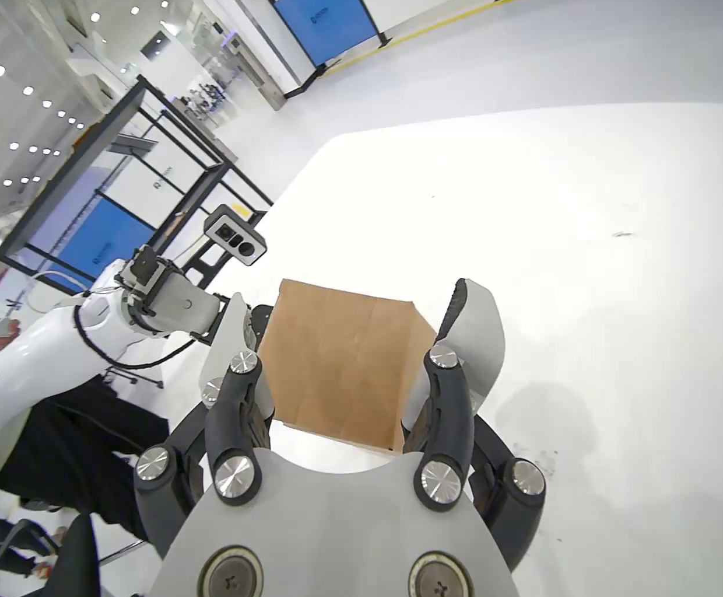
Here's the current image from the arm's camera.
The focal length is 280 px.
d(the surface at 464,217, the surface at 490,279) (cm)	8.1
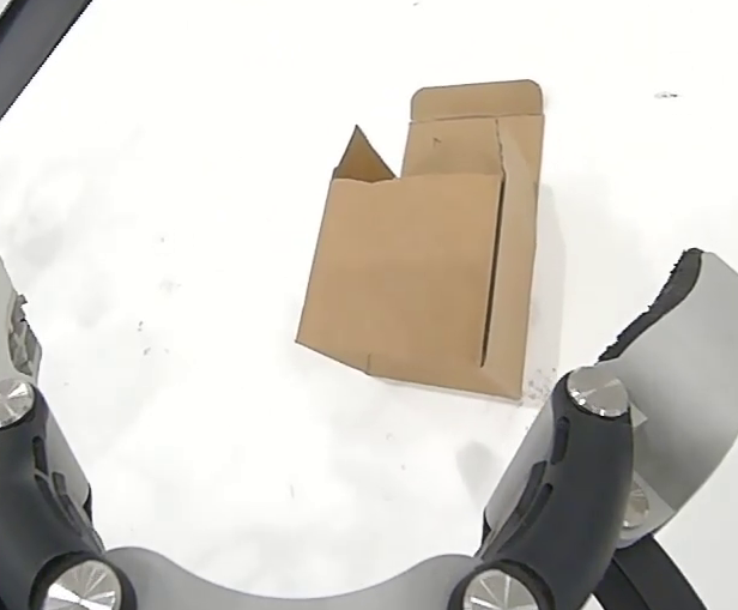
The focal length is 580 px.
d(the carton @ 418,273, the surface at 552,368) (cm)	8.9
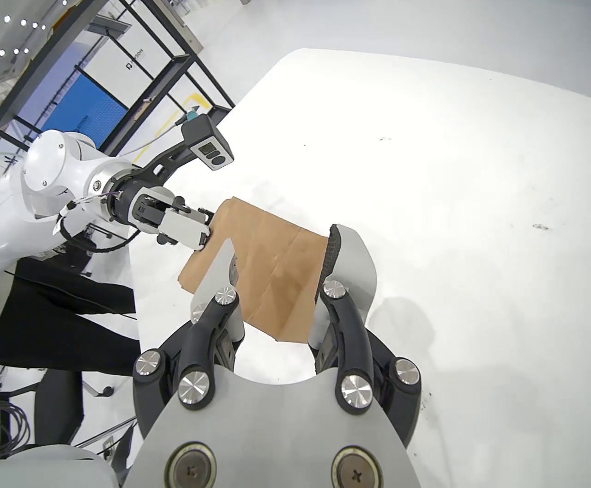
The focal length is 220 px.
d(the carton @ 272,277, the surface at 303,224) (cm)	14.2
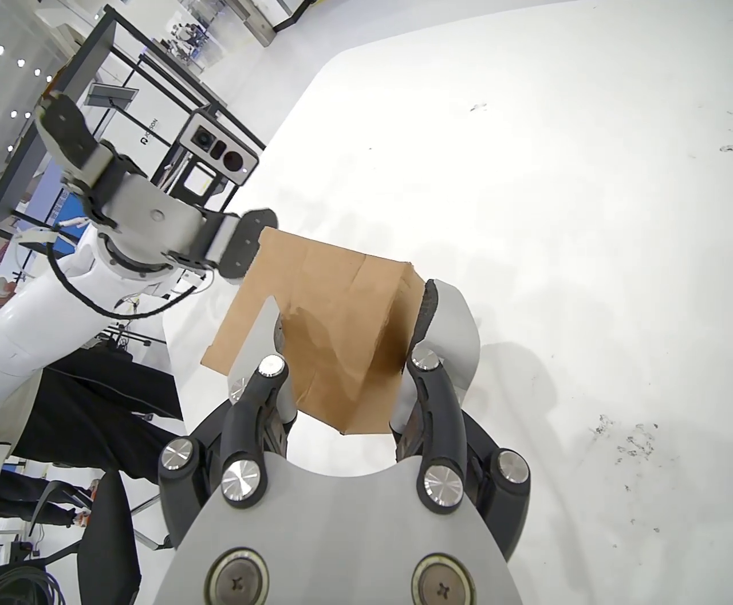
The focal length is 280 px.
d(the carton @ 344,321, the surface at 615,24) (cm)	31.7
